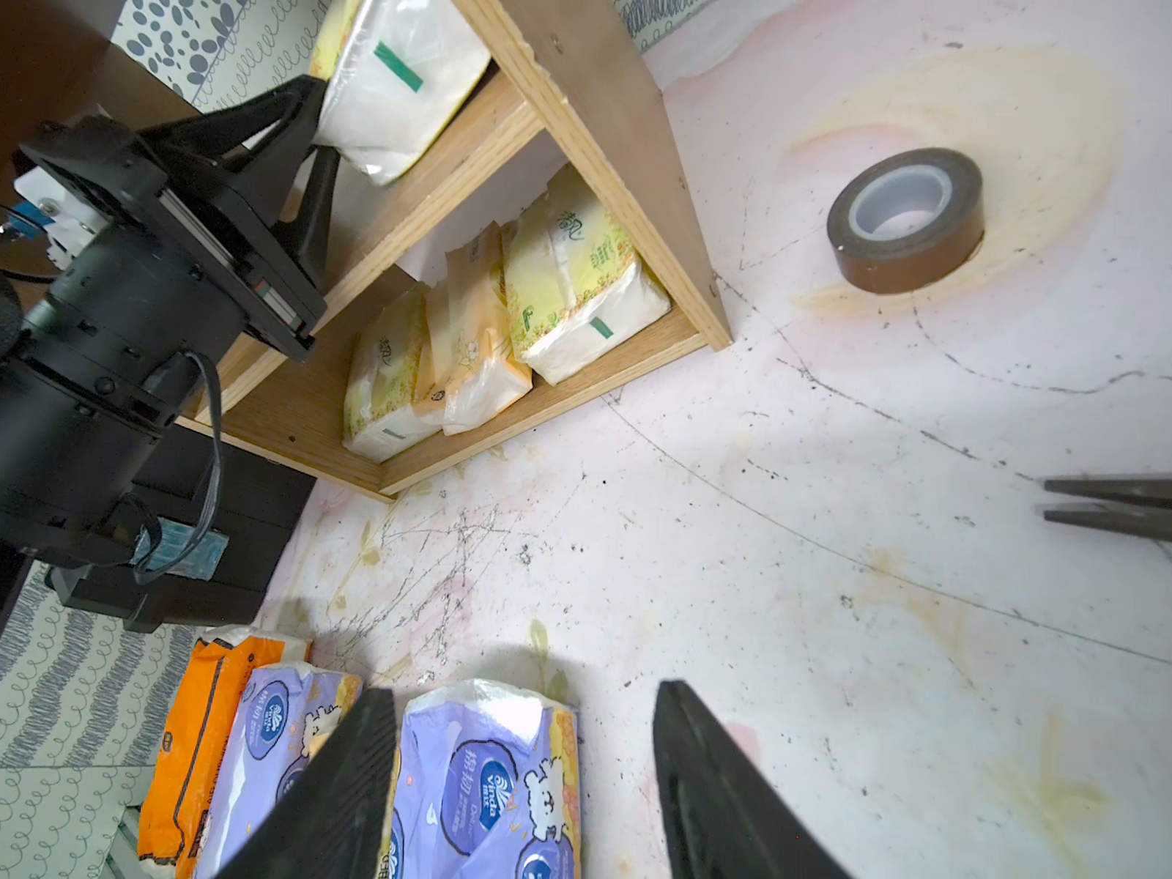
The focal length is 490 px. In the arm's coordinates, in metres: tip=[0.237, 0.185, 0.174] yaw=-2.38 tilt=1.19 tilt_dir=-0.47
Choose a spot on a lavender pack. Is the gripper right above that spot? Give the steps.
Lavender pack: at (484, 776)
Where the gripper would land: (784, 755)
Error right in the image ≈ -0.129 m
Error up in the image ≈ -0.007 m
Image right, in the arm's axes = (cos(yaw), sin(yaw)) = (cos(-2.38), sin(-2.38)) = (-0.724, -0.690)
Image up, in the arm's axes = (-sin(yaw), cos(yaw)) = (0.690, -0.724)
Move = error right * image right + error up * image up = -0.129 * (-0.724, -0.690) + (-0.007) * (0.690, -0.724) = (0.089, 0.094) m
New position = tip + move = (0.237, 0.185) + (0.089, 0.094) = (0.326, 0.279) m
Length of the move = sqrt(0.089^2 + 0.094^2) = 0.129 m
Lined up (within 0.02 m)? 0.129 >= 0.02, so no
